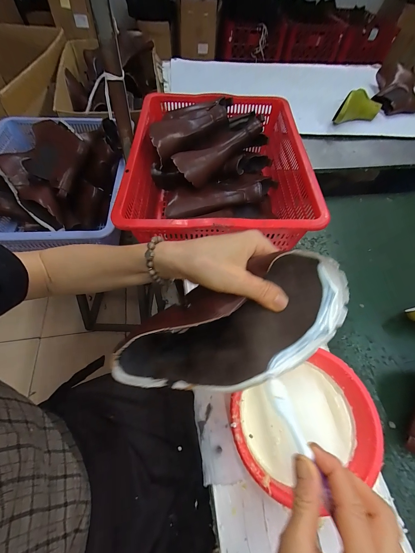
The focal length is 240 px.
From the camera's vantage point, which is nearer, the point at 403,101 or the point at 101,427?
the point at 101,427

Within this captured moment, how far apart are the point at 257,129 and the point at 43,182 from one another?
54.6 centimetres

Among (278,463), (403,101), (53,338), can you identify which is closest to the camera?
(278,463)

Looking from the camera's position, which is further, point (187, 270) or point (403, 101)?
point (403, 101)

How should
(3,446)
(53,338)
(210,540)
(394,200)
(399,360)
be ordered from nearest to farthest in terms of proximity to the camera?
(3,446)
(210,540)
(399,360)
(394,200)
(53,338)

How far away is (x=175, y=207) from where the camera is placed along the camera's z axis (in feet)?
1.73

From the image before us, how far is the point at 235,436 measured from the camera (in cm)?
30.9

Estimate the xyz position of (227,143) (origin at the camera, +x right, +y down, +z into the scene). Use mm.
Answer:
(45, -301, 551)

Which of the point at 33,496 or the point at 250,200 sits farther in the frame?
the point at 250,200

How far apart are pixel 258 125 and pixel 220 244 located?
0.44 meters

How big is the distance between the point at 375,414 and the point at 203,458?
0.818 ft

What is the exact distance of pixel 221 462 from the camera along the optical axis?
1.135 feet

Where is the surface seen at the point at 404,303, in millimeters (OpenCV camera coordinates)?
(443, 60, 548)

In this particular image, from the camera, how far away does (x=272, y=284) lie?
25.0 centimetres

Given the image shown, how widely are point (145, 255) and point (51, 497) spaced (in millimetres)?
238

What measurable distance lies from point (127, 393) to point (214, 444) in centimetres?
18.0

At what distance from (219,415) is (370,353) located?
0.33m

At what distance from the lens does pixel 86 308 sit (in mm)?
1254

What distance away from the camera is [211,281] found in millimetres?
235

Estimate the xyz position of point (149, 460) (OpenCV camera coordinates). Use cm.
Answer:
(-9.4, 30.1, 39.7)

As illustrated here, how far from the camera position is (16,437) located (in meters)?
0.19

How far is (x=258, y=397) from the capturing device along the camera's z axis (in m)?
0.36

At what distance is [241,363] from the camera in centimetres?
23.5
